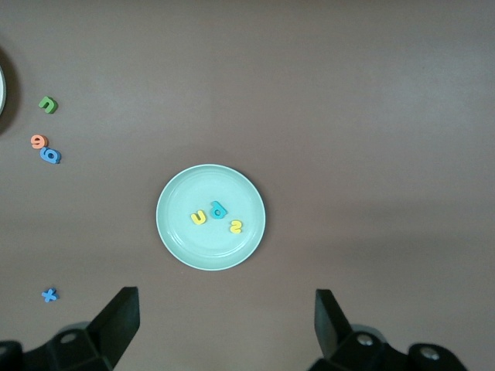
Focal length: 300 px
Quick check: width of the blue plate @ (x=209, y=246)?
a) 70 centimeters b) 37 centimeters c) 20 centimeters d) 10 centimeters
c
